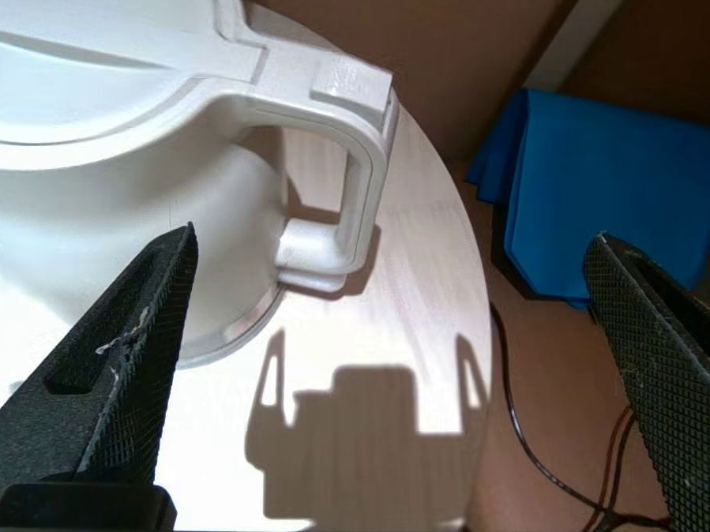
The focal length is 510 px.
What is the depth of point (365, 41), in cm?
58.1
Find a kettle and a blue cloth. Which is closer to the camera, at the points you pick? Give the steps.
Kettle: pixel (57, 95), depth ≈ 14.2 cm
Blue cloth: pixel (610, 181), depth ≈ 61.6 cm
Depths: 14.2 < 61.6
Answer: kettle
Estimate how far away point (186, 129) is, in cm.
14.7
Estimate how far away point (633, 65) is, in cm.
61.3
